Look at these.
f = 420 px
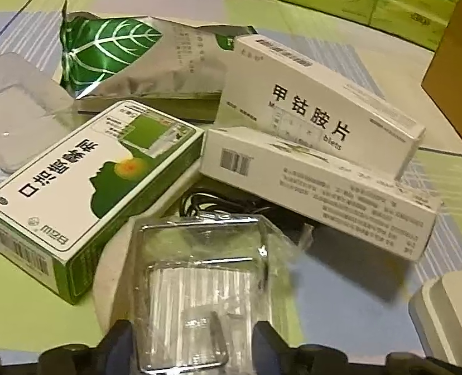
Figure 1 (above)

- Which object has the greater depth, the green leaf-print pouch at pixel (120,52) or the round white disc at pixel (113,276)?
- the green leaf-print pouch
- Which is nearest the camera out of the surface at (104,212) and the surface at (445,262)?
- the surface at (104,212)
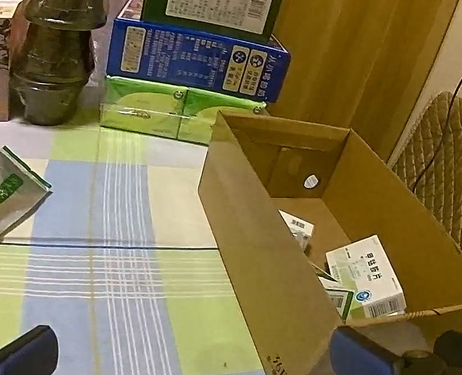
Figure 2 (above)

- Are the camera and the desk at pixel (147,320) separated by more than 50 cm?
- nope
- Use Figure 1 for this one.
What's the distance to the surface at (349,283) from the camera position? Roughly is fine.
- 21 cm
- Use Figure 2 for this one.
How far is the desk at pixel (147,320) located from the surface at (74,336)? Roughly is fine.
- 7 cm
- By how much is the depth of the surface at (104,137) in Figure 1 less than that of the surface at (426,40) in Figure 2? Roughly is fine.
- 75 cm
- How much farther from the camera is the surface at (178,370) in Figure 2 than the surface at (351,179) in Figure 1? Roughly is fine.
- 16 cm
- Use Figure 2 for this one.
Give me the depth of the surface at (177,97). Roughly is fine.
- 65 cm
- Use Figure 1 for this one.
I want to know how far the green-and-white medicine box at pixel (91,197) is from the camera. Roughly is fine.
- 17 cm
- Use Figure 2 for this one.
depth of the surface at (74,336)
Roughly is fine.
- 34 cm
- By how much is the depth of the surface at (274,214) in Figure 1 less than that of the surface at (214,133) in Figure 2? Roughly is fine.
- 31 cm
